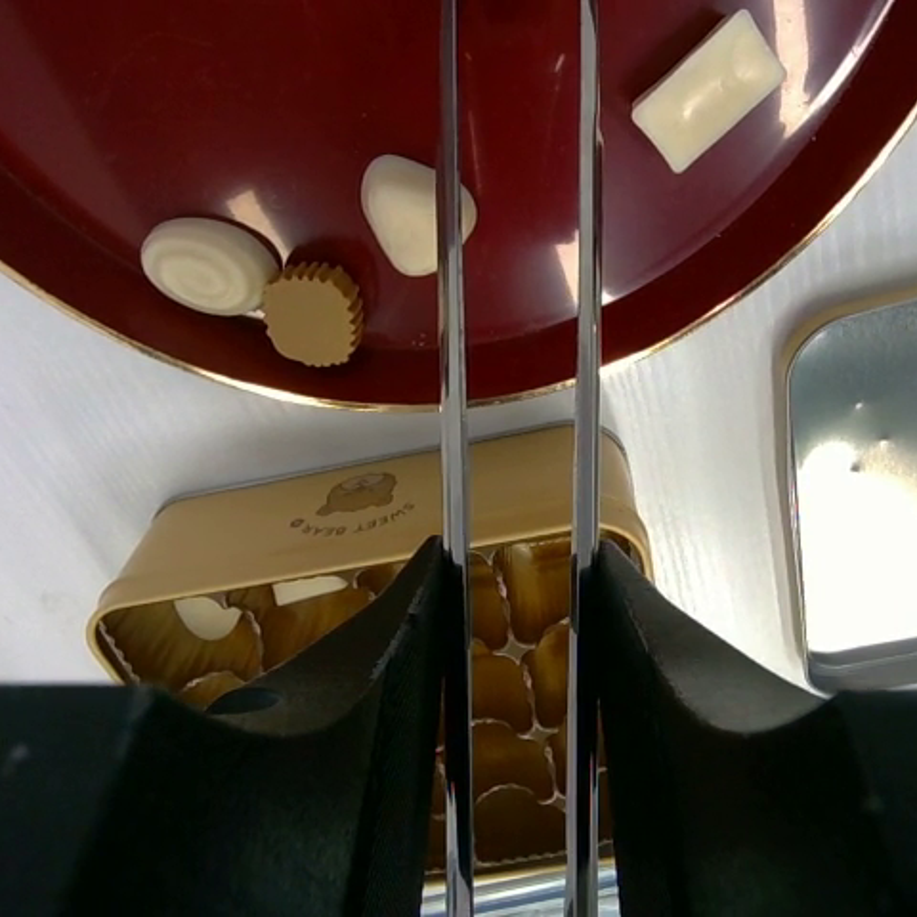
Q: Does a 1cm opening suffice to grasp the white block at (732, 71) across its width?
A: No.
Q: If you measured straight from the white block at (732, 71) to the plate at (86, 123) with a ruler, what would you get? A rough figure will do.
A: Around 18cm.
